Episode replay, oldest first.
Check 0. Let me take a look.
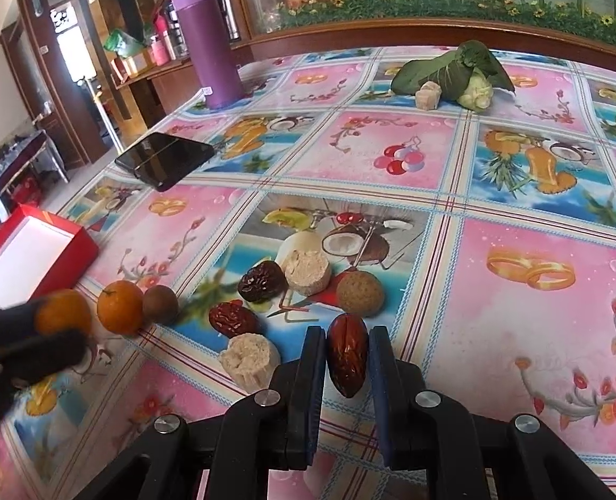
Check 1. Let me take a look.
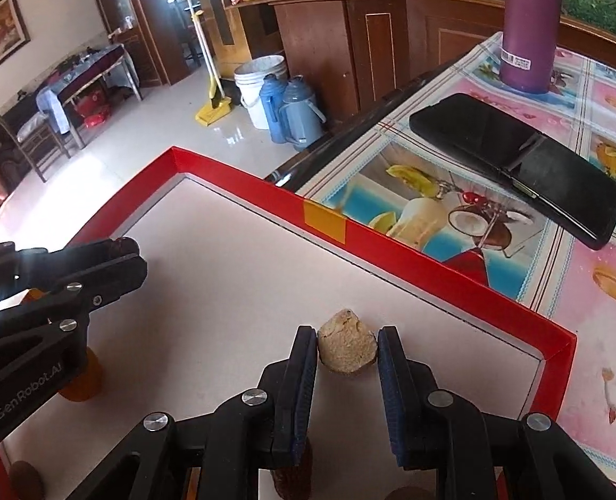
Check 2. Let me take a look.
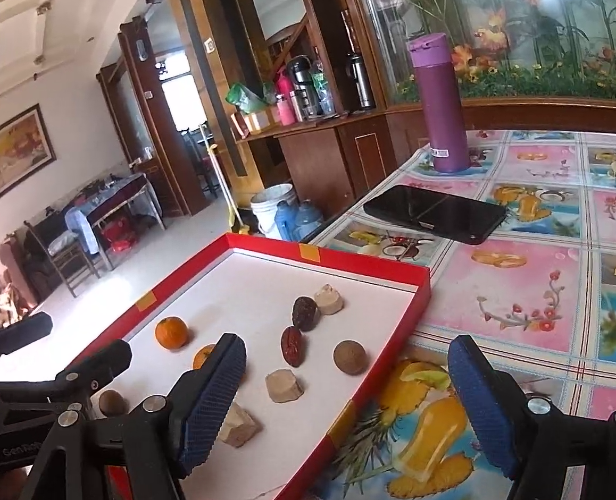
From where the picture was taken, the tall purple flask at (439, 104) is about 0.429 m away.
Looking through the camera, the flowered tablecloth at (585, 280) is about 0.198 m away.
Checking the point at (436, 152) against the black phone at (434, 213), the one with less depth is the black phone at (434, 213).
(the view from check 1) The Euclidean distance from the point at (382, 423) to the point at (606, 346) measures 0.123 m.
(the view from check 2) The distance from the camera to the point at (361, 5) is 1.191 m.
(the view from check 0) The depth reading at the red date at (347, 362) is 0.114 m.
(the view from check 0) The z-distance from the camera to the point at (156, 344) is 0.177 m.
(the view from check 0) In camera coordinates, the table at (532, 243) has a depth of 0.160 m.
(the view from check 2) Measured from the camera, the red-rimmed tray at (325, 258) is 0.313 m away.
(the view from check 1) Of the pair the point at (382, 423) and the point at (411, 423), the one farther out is the point at (382, 423).
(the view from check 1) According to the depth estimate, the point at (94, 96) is 2.849 m from the camera.
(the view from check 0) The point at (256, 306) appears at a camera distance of 0.180 m.
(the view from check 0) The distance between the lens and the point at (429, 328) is 0.144 m.
